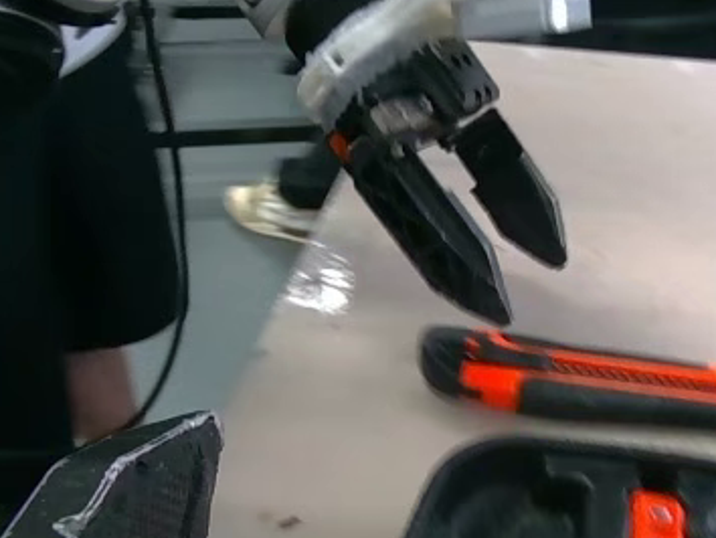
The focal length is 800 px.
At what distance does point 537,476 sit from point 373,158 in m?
0.124

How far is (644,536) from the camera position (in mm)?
234

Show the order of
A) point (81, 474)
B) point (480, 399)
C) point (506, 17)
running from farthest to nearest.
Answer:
point (480, 399)
point (506, 17)
point (81, 474)

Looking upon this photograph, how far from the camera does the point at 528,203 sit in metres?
0.328

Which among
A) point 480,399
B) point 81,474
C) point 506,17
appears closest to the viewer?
point 81,474

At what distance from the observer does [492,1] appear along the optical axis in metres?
0.253

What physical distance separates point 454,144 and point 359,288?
0.305 feet

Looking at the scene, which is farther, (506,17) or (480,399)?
(480,399)

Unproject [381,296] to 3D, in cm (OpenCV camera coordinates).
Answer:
(1.1, 1.3, 38.2)

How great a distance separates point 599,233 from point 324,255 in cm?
14.2

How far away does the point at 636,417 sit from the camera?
0.967ft

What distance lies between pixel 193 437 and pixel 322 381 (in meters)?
0.245

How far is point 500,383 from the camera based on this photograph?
12.12 inches

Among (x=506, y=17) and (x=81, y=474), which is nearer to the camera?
(x=81, y=474)

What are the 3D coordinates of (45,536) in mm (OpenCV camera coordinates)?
(-26, 22, 67)

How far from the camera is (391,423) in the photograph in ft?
1.029

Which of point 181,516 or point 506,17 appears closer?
point 181,516

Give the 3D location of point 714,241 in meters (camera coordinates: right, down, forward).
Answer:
(0.183, -0.015, 0.398)

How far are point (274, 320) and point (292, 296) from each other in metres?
0.019

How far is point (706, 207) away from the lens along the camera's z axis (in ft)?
1.392

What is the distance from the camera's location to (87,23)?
35.4 cm

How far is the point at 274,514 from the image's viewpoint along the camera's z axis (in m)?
0.281

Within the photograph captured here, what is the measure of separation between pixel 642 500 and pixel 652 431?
2.24 inches
